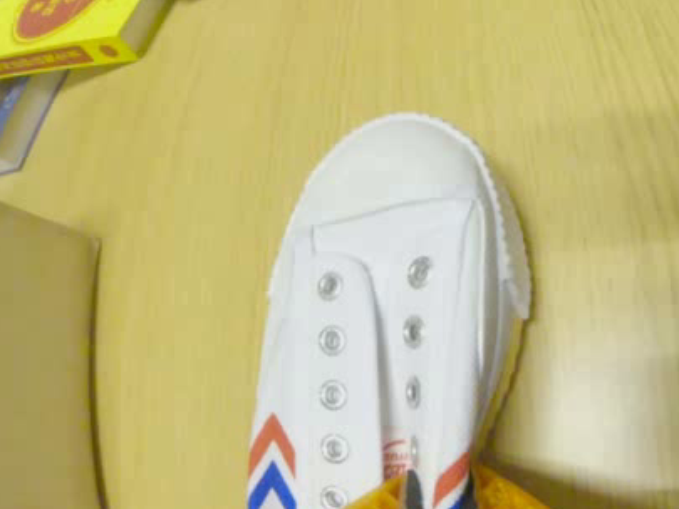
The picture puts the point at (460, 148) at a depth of 16.7 cm.
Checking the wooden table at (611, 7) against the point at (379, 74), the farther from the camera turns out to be the point at (379, 74).
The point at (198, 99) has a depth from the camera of 33.1 cm.
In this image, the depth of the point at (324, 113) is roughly 25.4 cm.
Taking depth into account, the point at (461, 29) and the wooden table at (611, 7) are 7.1 cm apart.
